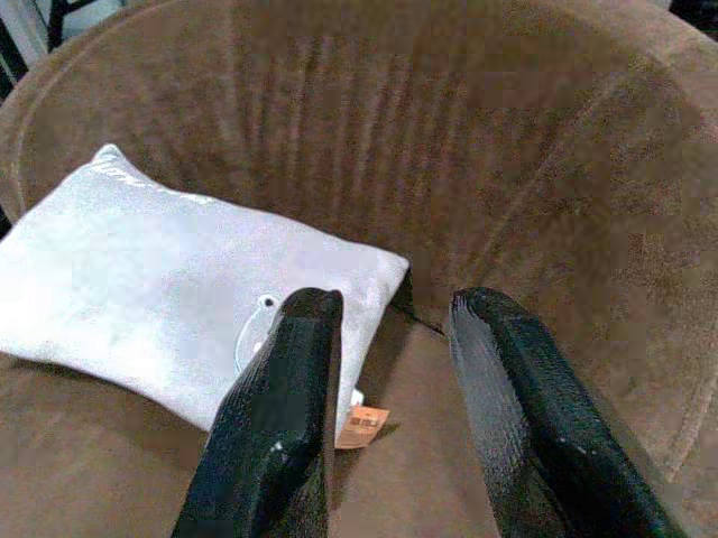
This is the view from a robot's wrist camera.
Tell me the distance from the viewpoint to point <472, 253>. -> 0.465 m
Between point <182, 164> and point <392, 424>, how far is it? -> 0.419 m
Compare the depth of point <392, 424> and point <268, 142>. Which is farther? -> point <268, 142>
